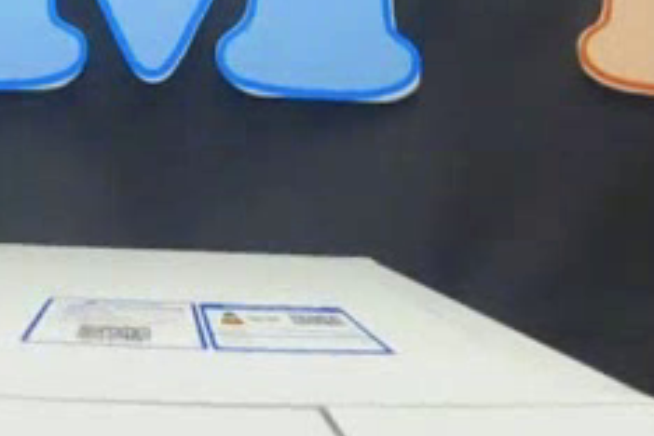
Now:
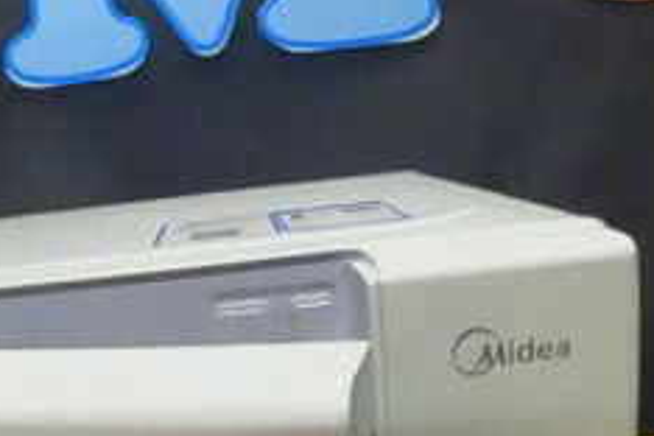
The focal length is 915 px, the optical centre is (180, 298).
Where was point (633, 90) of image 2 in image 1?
[615, 194]
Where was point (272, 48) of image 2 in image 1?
[224, 85]
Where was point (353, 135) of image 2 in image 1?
[297, 199]
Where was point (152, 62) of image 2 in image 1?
[85, 80]
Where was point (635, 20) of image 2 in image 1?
[632, 117]
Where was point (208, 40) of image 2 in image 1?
[154, 64]
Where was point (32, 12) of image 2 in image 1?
out of view
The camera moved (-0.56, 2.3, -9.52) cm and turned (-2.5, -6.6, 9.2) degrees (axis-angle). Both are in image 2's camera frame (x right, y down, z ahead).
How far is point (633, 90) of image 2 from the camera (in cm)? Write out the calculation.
In image 1: (615, 194)
Lens distortion: too large to triangulate
Depth ≈ 63.2 cm
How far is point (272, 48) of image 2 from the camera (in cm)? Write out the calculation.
In image 1: (224, 85)
Lens distortion: too large to triangulate
Depth ≈ 66.3 cm
